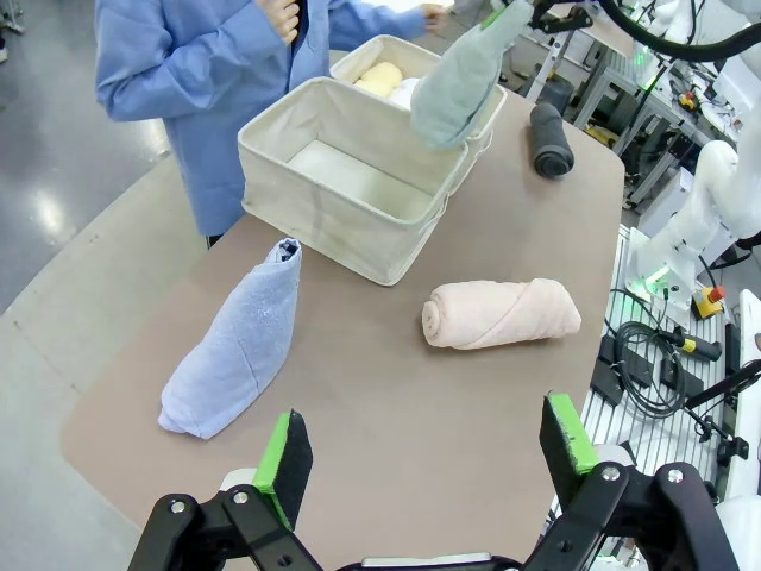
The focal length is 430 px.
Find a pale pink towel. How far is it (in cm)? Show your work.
Location: (469, 314)
Opposite edges: (497, 282), (503, 342)
Size in the image = sqrt((503 - 497)^2 + (342 - 282)^2) = 60 px
Physical size: about 8.3 cm
Distance from the camera = focal length * physical size / size in the image = 430 * 8.3 / 60 = 59.5 cm
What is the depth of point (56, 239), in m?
1.47
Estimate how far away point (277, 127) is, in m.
0.63
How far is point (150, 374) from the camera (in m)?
0.49
